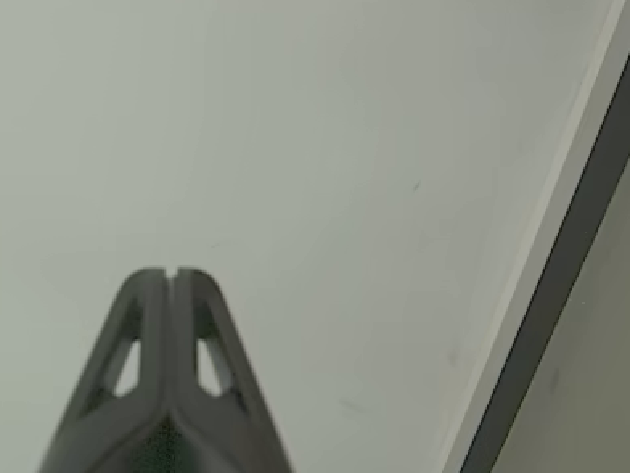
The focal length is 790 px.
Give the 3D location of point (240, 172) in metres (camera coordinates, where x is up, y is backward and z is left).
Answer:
(0.057, -0.704, 0.068)

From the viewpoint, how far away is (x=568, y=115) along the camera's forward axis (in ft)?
2.446

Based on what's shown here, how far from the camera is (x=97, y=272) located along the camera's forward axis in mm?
724

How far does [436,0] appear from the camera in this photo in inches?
26.04

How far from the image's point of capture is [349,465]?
3.059 feet

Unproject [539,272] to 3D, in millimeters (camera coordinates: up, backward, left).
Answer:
(-36, -818, -215)

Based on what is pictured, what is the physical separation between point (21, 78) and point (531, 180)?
471mm

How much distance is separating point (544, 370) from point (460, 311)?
0.127 metres

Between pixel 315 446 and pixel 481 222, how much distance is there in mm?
317

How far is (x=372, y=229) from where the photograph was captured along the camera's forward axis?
0.765 m

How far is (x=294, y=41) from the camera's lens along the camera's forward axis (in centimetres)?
65.1

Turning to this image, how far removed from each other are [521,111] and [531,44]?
61 millimetres

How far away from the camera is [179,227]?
719mm

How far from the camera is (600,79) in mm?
723

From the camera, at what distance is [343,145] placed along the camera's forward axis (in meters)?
0.711

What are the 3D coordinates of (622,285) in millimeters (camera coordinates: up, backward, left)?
(-46, -786, -281)

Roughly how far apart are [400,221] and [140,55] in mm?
293
